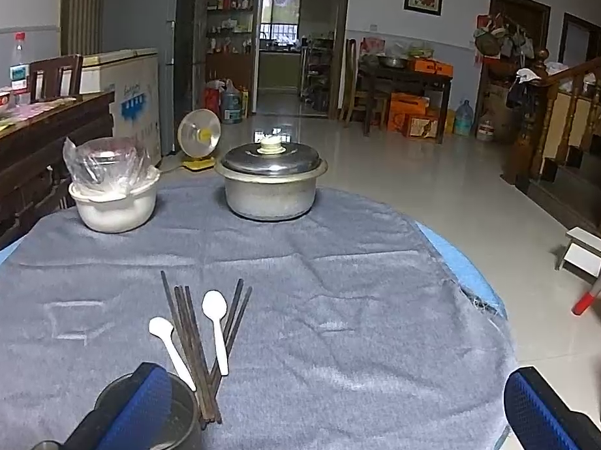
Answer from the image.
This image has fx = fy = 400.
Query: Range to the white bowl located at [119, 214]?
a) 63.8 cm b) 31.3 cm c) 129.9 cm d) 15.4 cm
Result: a
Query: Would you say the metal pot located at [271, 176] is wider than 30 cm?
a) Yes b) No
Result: b
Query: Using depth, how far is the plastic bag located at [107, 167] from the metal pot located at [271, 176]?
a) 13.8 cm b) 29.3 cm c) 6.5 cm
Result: b
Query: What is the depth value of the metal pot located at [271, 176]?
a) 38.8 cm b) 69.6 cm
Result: b
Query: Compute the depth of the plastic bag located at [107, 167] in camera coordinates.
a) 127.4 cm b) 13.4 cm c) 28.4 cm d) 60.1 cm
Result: d
